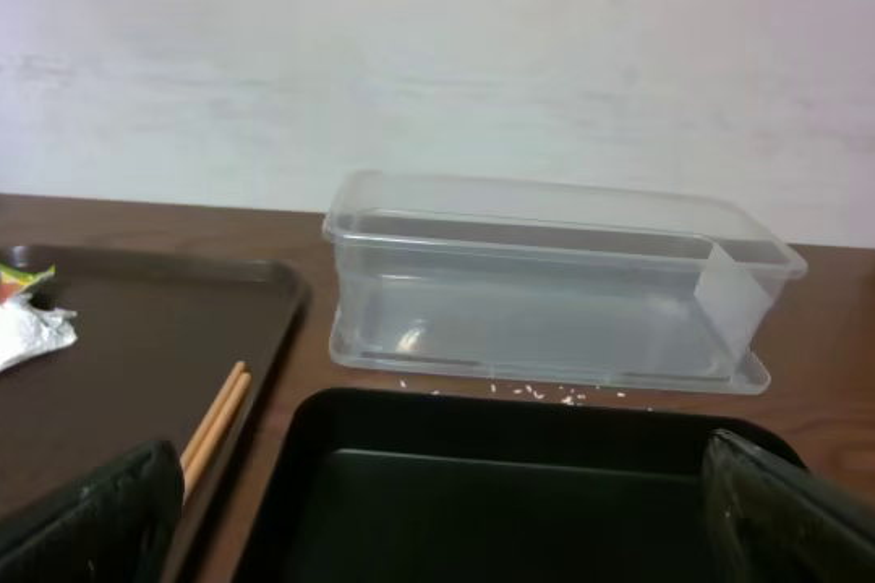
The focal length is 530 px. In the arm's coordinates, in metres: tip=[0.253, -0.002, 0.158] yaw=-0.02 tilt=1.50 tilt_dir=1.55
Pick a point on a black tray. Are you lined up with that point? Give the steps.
Black tray: pixel (436, 488)
Where the gripper would land if lowered straight down: below the picture
Offset right in the picture ≈ 0.008 m
Offset up in the picture ≈ 0.137 m
Picture right, in the arm's axes = (cos(yaw), sin(yaw)) = (cos(-0.02), sin(-0.02)) = (1.000, -0.020)
Picture up, in the arm's axes = (-sin(yaw), cos(yaw)) = (0.020, 1.000)
Move = offset right * picture right + offset up * picture up = 0.008 * (1.000, -0.020) + 0.137 * (0.020, 1.000) = (0.011, 0.137) m
Target = tip + move = (0.253, -0.002) + (0.011, 0.137) = (0.264, 0.135) m
Distance to move = sqrt(0.011^2 + 0.137^2) = 0.137 m
Lined up (within 0.02 m)? 0.137 >= 0.02, so no
